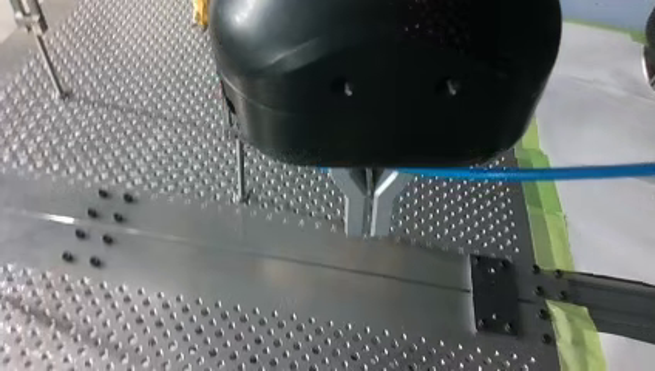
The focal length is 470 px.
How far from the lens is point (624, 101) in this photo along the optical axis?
0.83 meters

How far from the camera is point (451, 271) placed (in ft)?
1.85

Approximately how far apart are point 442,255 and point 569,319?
158 mm

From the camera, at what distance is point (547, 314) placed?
0.55 meters

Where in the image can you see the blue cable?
(501, 173)

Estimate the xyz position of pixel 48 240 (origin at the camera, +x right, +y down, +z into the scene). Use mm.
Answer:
(-311, 44, 516)

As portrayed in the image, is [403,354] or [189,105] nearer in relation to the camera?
[403,354]

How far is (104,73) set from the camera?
0.69 m

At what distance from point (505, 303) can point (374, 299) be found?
0.15m

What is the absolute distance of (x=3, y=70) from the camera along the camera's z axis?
669 mm

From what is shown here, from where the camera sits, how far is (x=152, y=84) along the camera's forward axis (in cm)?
69.4

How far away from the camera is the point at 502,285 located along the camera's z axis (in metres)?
0.56

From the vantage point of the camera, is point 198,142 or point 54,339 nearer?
point 54,339

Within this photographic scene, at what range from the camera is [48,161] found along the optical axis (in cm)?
58.1

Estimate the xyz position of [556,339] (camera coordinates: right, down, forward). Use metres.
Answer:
(0.251, 0.156, 0.529)

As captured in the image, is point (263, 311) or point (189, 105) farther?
point (189, 105)

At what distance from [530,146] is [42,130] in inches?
27.28

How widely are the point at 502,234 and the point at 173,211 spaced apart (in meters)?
0.41
